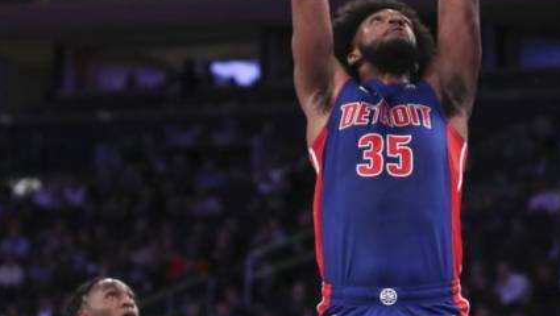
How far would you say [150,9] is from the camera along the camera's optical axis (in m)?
44.0

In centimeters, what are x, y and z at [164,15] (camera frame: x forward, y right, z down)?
(4394, -196, -242)

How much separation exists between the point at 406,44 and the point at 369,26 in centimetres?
19

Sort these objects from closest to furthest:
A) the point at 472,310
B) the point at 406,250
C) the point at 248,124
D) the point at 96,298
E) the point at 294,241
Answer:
the point at 406,250 → the point at 96,298 → the point at 472,310 → the point at 294,241 → the point at 248,124

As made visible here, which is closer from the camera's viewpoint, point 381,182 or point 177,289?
point 381,182

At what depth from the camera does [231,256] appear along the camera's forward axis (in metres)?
33.2

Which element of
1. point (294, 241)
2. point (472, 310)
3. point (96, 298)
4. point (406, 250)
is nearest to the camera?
point (406, 250)

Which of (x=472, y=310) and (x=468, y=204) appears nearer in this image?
(x=472, y=310)

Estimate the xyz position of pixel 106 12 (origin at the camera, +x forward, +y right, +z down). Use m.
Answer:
(44.70, -2.99, -2.50)

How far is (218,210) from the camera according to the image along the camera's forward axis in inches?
1441

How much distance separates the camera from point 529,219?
30.1 meters

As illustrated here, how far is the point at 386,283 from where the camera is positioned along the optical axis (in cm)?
775

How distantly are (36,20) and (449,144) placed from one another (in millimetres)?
37877

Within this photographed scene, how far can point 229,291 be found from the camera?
3090 centimetres

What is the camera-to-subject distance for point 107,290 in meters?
11.0

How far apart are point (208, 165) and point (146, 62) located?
12.3 metres

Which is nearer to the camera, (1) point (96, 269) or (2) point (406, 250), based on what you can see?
(2) point (406, 250)

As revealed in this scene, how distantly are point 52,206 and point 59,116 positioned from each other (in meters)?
7.86

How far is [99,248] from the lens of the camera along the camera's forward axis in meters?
34.8

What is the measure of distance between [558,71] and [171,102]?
24.2ft

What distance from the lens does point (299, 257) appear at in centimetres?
3229

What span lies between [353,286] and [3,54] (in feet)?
142

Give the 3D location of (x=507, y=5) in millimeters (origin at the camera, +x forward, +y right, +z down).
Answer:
(40773, 3590, -2398)
